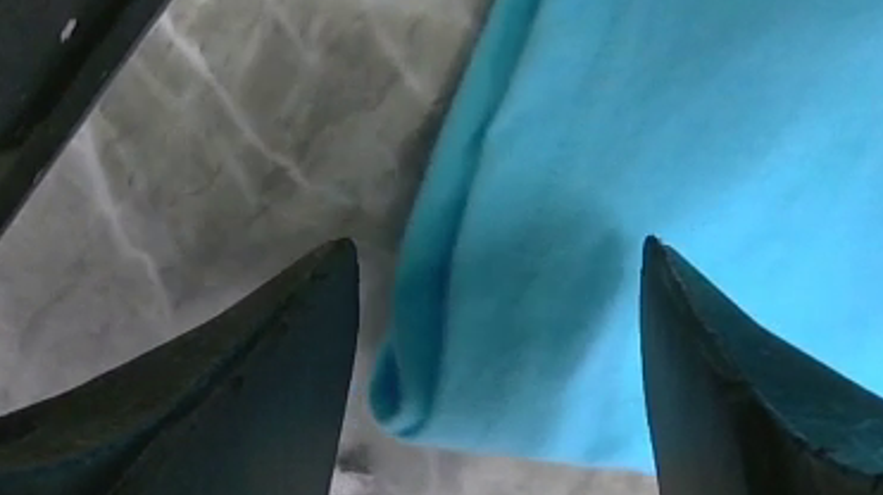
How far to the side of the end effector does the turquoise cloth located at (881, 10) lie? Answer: 66 millimetres right.
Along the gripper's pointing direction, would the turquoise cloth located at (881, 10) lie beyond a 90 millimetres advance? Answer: No.
